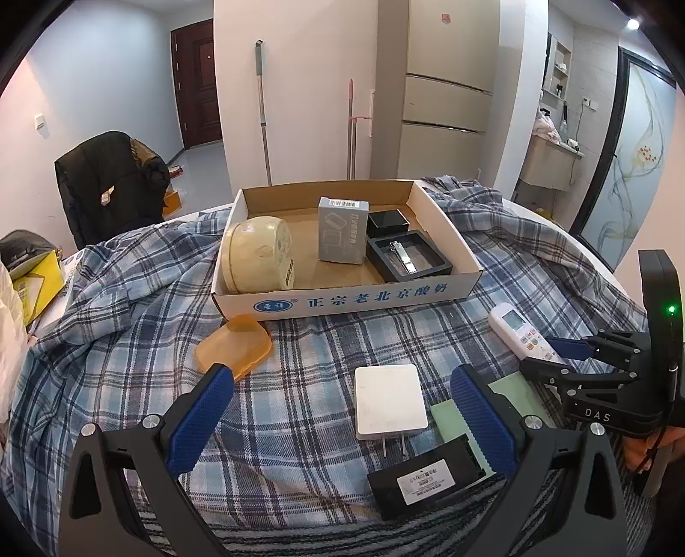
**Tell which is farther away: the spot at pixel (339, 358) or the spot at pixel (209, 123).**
The spot at pixel (209, 123)

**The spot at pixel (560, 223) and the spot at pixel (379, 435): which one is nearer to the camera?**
The spot at pixel (379, 435)

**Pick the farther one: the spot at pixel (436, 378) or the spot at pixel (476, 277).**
The spot at pixel (476, 277)

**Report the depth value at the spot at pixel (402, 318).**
22.7 cm

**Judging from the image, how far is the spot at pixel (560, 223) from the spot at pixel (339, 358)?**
285.7 cm

